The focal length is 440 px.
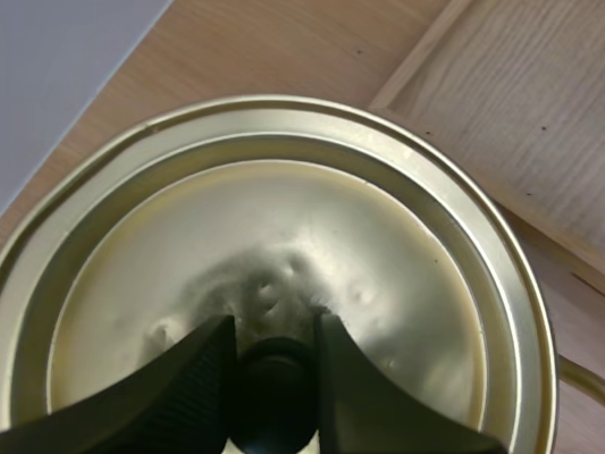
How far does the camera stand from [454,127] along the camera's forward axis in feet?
0.737

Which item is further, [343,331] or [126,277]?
[126,277]

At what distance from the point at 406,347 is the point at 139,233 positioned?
0.091 m

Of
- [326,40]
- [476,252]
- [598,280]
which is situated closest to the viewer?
[476,252]

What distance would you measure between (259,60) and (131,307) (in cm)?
17.3

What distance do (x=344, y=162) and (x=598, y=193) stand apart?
0.150m

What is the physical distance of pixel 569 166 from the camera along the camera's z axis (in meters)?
0.213

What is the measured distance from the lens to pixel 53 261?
0.130 meters

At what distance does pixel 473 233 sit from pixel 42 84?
272 mm

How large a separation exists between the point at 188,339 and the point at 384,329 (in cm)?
6.2

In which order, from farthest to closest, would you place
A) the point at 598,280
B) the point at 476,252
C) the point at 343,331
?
the point at 598,280
the point at 476,252
the point at 343,331

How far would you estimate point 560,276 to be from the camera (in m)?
0.215

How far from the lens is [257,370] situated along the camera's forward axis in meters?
0.114

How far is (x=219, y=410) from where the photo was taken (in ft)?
0.353

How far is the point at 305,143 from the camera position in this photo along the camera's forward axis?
0.449 feet

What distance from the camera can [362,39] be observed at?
9.79 inches

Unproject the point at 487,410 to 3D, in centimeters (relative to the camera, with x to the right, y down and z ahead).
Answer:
(5.8, 5.8, 13.5)

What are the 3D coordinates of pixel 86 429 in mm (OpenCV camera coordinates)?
(-31, 29, 65)

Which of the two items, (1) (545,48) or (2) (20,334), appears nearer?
(2) (20,334)

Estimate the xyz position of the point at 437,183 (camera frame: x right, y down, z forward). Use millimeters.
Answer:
(42, -13, 134)

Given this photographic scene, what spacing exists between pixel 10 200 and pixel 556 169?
1.003 ft

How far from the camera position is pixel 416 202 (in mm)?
139

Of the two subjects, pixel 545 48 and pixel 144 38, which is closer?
pixel 545 48
